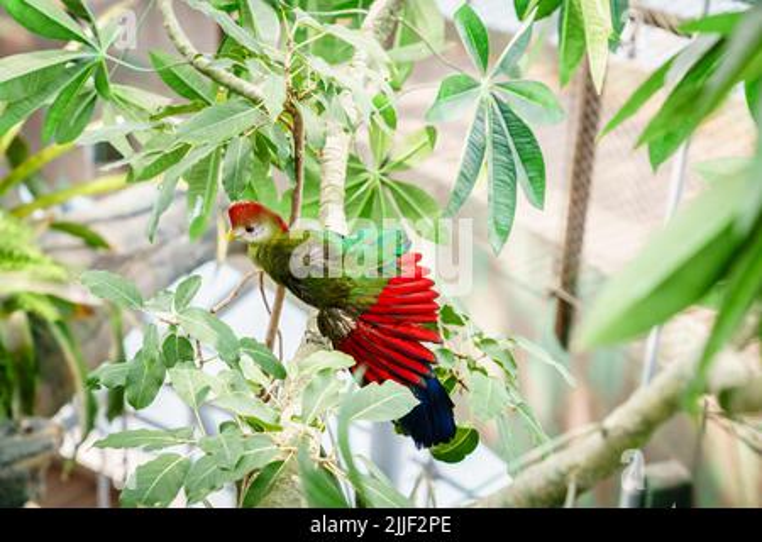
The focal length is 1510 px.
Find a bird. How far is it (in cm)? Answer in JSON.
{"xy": [361, 304], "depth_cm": 173.1}
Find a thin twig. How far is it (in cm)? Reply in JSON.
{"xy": [295, 192], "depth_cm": 174.0}
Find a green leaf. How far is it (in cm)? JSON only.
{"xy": [669, 268], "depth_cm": 104.6}
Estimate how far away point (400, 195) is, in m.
2.09
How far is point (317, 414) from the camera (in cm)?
151.8
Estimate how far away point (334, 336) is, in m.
1.76
